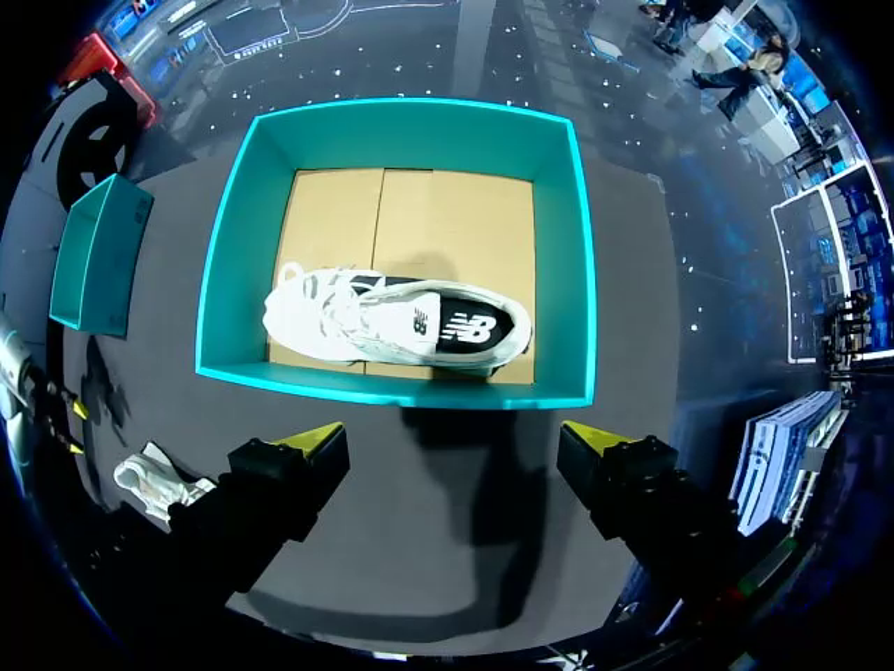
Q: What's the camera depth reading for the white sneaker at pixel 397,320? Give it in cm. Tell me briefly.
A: Looks like 26.3cm.
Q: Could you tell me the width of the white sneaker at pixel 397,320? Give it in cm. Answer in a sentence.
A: I'd estimate 7.9cm.
